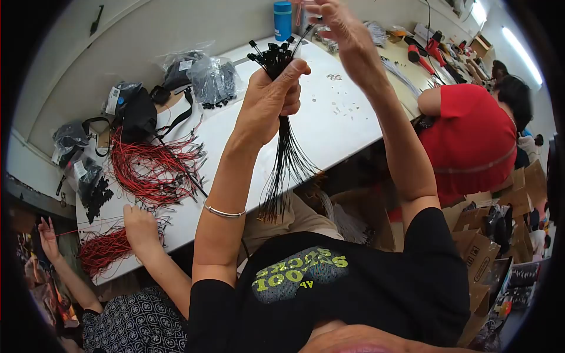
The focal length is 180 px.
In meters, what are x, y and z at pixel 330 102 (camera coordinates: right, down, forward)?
(0.129, -0.214, 0.462)

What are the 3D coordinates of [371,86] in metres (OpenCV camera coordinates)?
(0.095, -0.102, 0.164)

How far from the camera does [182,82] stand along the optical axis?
1.603 ft

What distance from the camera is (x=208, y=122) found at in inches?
17.70

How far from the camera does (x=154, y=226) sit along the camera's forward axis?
0.287 meters

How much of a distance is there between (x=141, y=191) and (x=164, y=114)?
0.850 ft

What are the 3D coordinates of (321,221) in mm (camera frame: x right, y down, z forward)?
(120, 136, 582)

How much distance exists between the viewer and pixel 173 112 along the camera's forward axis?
0.463 m

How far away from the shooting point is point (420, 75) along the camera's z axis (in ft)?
2.102

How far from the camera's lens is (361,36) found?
0.436 ft

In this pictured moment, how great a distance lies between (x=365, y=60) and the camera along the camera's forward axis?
143mm

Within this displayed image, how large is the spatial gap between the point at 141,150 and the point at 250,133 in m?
0.403

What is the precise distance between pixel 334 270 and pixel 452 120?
0.581 meters

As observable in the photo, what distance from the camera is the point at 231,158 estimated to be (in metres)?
0.212

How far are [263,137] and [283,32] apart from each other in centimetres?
60.5

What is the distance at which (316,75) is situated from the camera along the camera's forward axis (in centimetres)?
49.4
